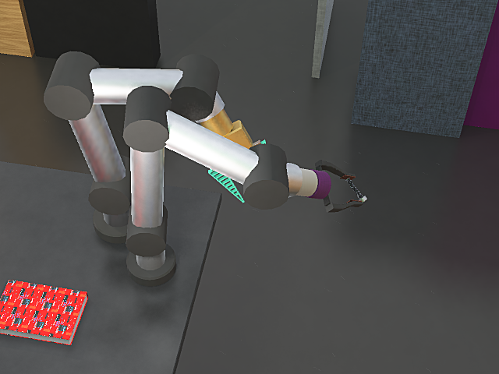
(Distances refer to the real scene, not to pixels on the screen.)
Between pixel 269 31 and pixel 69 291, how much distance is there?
2.310 metres

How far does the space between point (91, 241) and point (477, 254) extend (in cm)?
162.0

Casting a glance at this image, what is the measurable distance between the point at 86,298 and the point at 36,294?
11.8 centimetres

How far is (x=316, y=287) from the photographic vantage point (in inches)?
119.20

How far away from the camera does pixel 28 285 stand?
6.540 feet

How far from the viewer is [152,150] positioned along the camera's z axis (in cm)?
168.4

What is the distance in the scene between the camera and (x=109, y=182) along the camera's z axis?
1977 mm

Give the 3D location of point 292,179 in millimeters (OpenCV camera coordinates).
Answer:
(88, -15, 1704)

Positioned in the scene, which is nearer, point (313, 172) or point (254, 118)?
point (313, 172)

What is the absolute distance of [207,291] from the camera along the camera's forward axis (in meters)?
3.011

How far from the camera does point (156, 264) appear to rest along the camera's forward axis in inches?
78.92

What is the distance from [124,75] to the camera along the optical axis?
180.4cm

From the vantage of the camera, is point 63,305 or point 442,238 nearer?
point 63,305

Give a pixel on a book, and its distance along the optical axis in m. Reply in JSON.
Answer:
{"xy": [40, 312], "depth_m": 1.945}

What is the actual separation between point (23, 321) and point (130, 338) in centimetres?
25.1

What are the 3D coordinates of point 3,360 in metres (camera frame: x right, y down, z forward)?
(-0.556, 0.392, 1.888)

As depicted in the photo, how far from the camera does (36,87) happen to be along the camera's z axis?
372.0 cm

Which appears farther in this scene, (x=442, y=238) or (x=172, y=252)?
(x=442, y=238)
